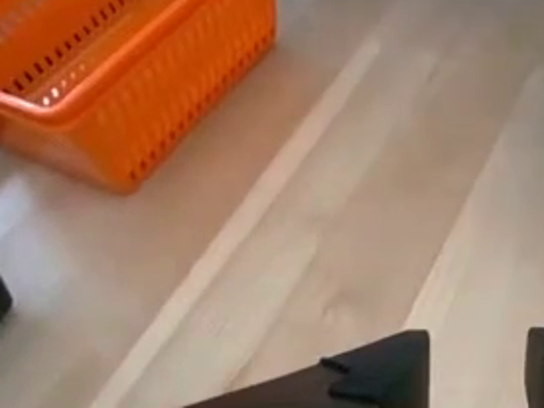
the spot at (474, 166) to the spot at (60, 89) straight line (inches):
9.1
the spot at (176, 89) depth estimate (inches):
12.5
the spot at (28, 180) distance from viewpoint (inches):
13.5
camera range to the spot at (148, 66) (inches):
11.8
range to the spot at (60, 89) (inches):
15.1
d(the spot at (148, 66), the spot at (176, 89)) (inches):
0.9
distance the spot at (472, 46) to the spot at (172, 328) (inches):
8.1
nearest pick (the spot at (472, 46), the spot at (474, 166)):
spot at (474, 166)
